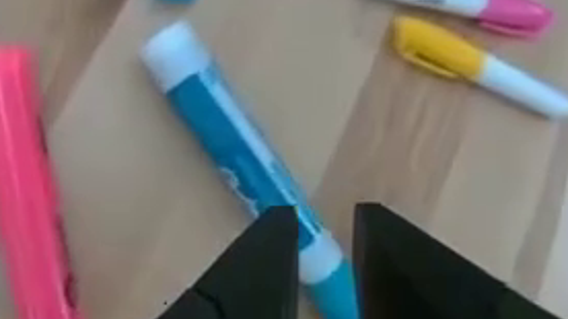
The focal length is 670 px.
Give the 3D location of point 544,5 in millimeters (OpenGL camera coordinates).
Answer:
(112, 67, -285)

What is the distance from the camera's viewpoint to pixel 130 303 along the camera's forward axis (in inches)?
8.06

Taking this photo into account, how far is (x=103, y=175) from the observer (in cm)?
20.4

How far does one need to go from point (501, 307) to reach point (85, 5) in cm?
17.2

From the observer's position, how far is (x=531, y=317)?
70 mm

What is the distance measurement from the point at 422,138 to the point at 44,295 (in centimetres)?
14.5

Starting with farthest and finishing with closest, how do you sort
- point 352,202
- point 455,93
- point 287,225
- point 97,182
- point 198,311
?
1. point 455,93
2. point 352,202
3. point 97,182
4. point 287,225
5. point 198,311

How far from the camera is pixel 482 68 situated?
25.6 cm

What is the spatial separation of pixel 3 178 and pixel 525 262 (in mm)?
197

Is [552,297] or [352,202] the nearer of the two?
[352,202]

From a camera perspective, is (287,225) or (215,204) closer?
(287,225)

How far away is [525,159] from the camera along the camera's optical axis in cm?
27.3

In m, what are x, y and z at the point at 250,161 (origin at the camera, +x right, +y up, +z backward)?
(-0.011, 0.000, -0.208)

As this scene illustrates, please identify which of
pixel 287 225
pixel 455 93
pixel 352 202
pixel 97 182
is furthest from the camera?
pixel 455 93

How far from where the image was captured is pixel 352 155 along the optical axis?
0.789 ft

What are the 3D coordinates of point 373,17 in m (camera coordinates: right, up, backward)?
(0.034, 0.054, -0.249)

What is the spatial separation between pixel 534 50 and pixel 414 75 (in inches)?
2.46

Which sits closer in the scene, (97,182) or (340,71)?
(97,182)

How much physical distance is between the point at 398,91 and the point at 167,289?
11.1cm

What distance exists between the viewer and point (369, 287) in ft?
0.318

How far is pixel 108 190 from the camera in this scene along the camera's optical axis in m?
0.205

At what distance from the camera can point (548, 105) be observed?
0.269 meters
